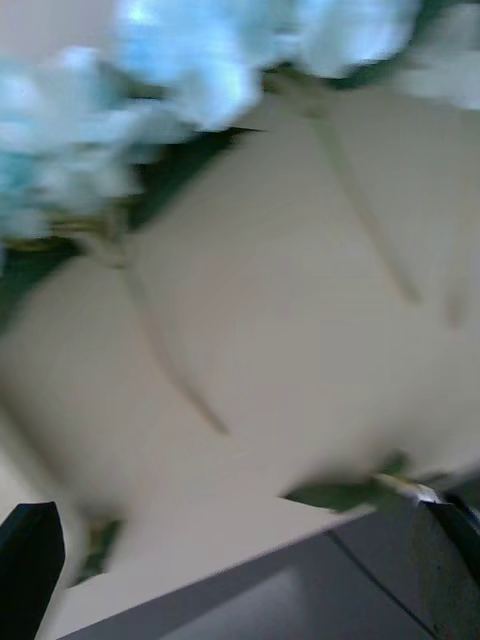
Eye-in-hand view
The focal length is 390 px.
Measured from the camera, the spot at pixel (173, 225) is 27.9 cm away.
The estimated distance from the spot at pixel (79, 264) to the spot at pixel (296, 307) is 16.7 cm.
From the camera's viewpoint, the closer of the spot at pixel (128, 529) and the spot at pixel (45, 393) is the spot at pixel (45, 393).
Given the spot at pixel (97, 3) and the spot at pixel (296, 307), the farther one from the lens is the spot at pixel (296, 307).
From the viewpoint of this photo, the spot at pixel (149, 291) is 29.2 cm away.
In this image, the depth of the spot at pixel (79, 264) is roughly 27.7 cm.
